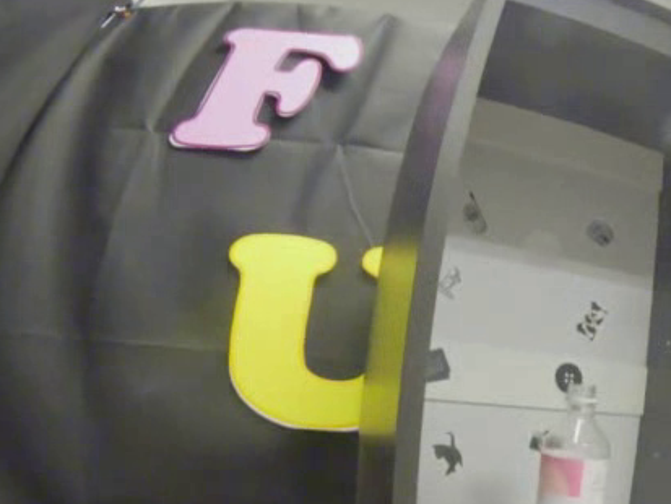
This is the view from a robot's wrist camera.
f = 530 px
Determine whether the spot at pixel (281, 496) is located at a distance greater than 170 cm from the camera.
No.
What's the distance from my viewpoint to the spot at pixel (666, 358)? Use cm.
Looks like 54.2 cm.
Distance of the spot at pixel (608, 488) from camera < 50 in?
Yes.
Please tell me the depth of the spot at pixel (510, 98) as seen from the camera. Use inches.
25.8 in or so.
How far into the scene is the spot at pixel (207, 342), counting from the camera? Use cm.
Close to 75.9 cm.
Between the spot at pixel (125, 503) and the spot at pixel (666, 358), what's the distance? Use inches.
About 32.4 in, straight-line.
